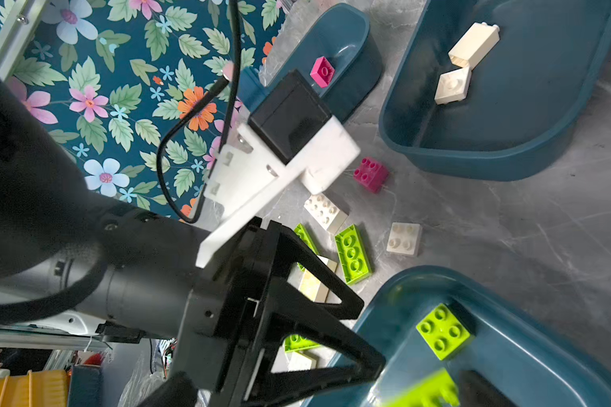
Question: With only the camera's flash lighting them and equally reflective surfaces, which should I tell someone will look brighter, the pink brick near (370,173) or the square green brick near (445,334)?
Answer: The square green brick

Question: When painting this scene from back to front, would the pink brick near (370,173) be painted after the square green brick near (445,334)?
Answer: No

